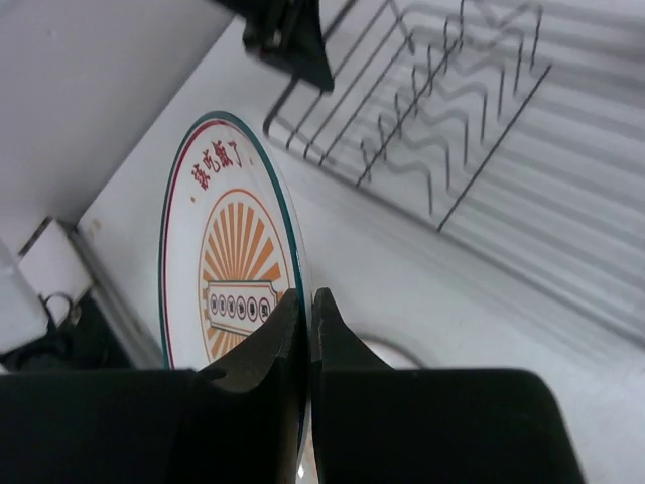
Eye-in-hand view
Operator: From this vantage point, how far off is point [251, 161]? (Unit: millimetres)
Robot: About 183 millimetres from the camera.
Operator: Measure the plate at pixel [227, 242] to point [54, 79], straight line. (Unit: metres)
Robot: I'd say 0.616 metres.
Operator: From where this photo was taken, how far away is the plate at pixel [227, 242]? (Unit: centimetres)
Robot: Close to 21.4 centimetres.
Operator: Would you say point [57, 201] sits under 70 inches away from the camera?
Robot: yep
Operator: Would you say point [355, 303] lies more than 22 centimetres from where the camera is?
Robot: yep
